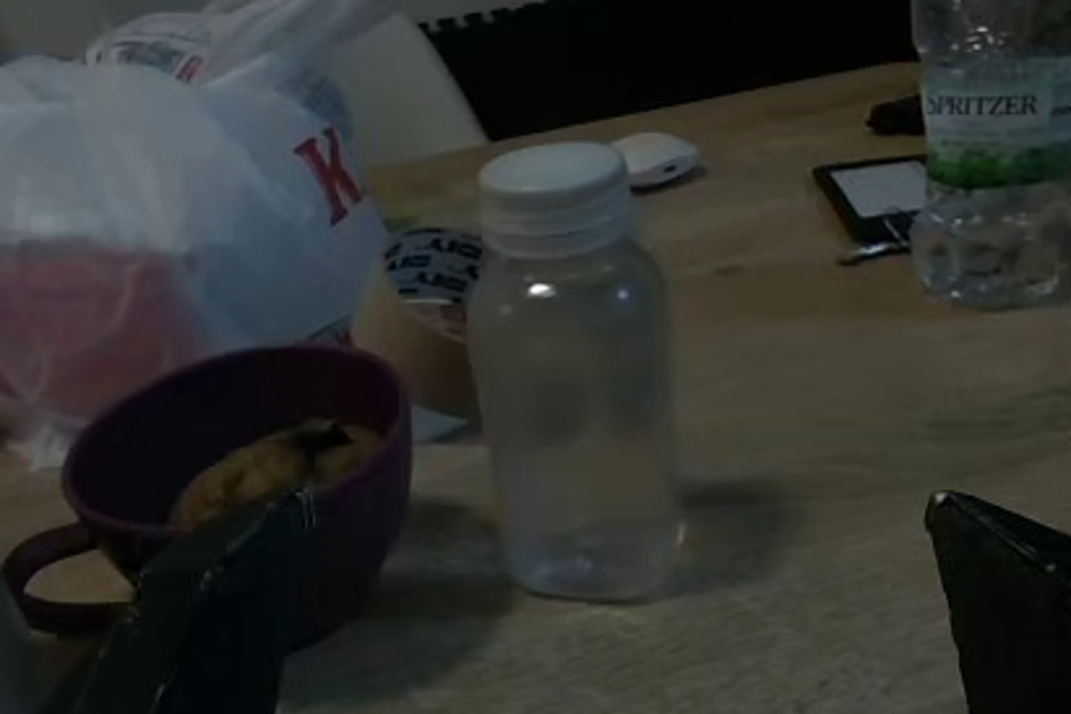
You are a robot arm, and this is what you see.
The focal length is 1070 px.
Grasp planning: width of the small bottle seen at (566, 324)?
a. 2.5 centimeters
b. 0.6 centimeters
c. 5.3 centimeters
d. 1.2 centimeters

c. 5.3 centimeters

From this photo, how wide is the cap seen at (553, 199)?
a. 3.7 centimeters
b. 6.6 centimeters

a. 3.7 centimeters

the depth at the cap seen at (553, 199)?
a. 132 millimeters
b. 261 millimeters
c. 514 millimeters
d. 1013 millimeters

b. 261 millimeters

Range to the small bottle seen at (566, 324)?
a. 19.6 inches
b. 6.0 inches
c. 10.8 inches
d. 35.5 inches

c. 10.8 inches

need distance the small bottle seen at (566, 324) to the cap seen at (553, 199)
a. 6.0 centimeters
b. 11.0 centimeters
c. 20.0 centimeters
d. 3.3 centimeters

d. 3.3 centimeters

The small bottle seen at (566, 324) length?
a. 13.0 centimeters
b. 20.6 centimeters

a. 13.0 centimeters

